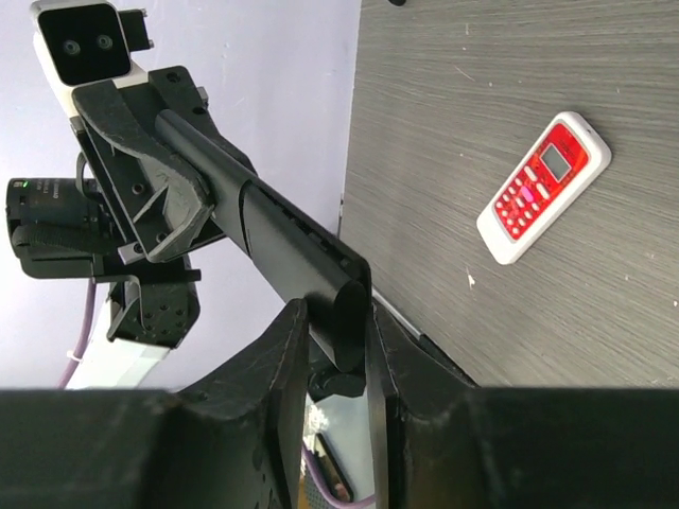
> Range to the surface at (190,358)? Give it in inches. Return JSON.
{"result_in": 32.6}
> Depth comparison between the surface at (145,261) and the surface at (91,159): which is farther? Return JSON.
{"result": "surface at (145,261)"}
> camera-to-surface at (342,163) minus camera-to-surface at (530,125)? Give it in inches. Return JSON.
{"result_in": 16.3}
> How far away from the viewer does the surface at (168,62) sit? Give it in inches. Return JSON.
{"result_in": 24.7}
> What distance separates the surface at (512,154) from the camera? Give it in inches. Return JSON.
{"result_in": 15.7}
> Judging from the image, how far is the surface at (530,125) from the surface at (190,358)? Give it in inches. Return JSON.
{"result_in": 27.1}
